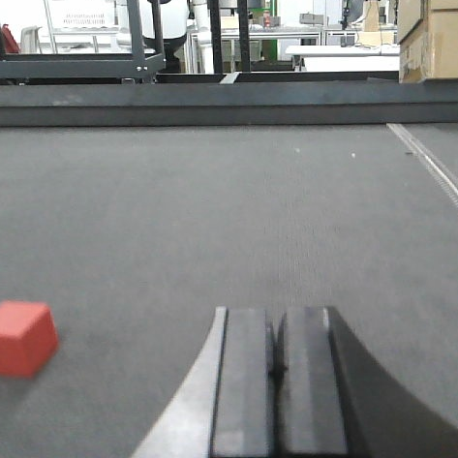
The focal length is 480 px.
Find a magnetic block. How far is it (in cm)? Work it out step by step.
Pixel: (15, 337)
Endpoints: (15, 301), (15, 376)
Span in pixels = 376 − 301 = 75 px
Actual span ≈ 5.1 cm
Depth = focal length × actual span / span in pixels = 480 × 5.1 / 75 = 32.6 cm
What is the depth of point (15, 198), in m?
0.622
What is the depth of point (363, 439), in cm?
7.1
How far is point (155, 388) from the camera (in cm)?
31.0
